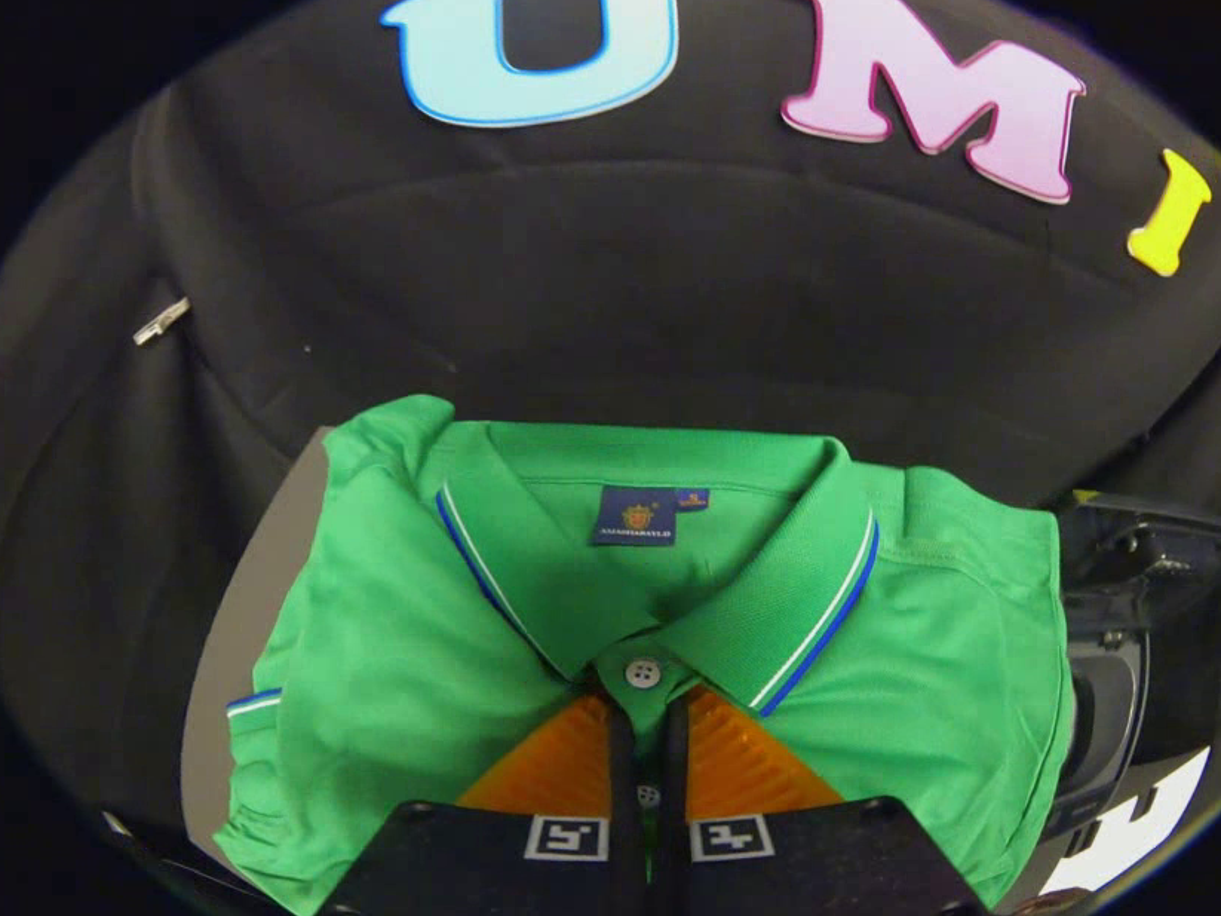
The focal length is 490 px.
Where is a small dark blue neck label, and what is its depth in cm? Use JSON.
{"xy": [635, 506], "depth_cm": 18.5}
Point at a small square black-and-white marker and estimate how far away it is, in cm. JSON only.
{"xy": [727, 838], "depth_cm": 6.2}
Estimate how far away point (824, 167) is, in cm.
37.0
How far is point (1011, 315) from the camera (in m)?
0.49
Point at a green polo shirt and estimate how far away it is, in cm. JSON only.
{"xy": [925, 670], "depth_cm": 14.0}
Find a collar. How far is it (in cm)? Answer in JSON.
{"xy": [490, 511], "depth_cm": 16.9}
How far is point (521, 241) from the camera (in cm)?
47.8
